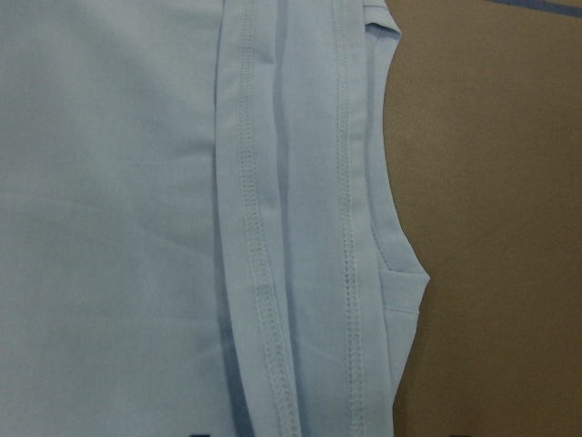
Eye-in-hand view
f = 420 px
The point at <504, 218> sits 22.9 centimetres from the camera.
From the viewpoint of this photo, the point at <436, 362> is 19.5 centimetres away.
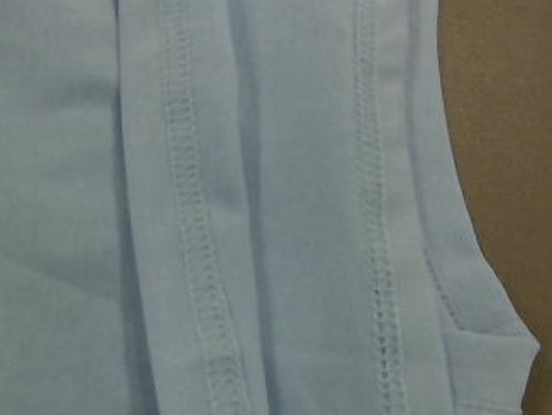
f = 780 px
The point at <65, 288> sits 19.0 centimetres from the camera.
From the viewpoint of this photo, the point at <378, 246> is 21.1 centimetres away.
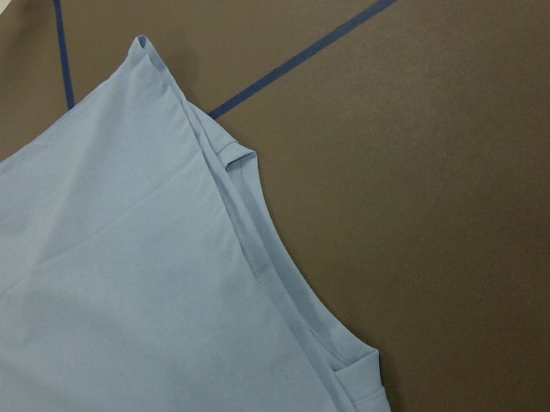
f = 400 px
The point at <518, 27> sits 25.0 centimetres from the camera.
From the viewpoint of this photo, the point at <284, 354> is 23.6 centimetres away.
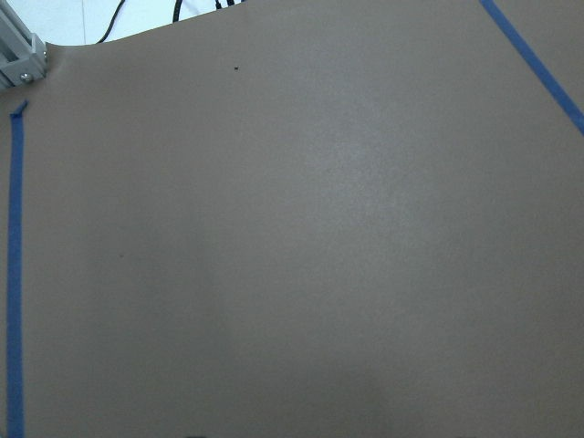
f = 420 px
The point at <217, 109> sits 33.2 centimetres from the camera.
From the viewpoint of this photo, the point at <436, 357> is 23.2 centimetres away.
